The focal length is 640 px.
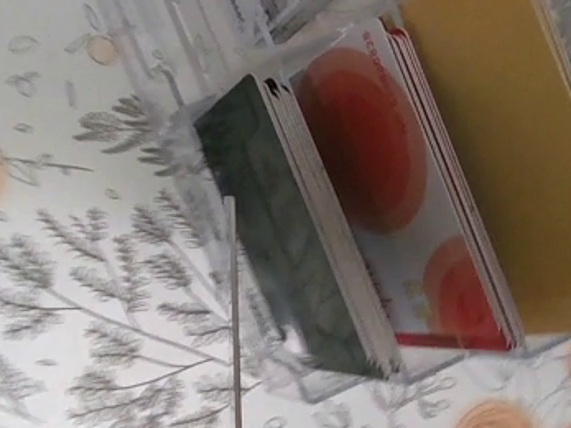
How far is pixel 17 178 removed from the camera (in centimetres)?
20.6

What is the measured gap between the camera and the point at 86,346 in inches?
8.20

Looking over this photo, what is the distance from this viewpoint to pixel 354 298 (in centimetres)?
17.5

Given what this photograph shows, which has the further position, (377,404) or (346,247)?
(377,404)

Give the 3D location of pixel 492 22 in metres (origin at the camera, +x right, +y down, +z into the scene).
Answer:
(0.048, -0.044, 0.157)

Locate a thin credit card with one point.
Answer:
(232,336)

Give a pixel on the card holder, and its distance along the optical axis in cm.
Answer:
(468, 147), 16.9 cm

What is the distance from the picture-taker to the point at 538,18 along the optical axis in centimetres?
15.0

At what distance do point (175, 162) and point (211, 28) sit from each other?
0.160ft

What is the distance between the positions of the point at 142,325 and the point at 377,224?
0.086m

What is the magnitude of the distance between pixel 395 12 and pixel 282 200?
2.23 inches

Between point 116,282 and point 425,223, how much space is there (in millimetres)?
104

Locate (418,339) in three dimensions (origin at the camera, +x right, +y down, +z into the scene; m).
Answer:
(0.039, 0.038, 0.193)

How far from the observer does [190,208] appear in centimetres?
22.2

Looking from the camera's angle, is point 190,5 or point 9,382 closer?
point 9,382

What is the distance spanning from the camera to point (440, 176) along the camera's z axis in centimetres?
16.2

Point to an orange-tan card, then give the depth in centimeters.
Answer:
(540, 155), 15.8 centimeters

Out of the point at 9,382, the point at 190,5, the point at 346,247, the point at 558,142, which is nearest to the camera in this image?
the point at 558,142

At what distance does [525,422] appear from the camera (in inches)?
9.94

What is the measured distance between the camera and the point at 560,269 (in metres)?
0.163
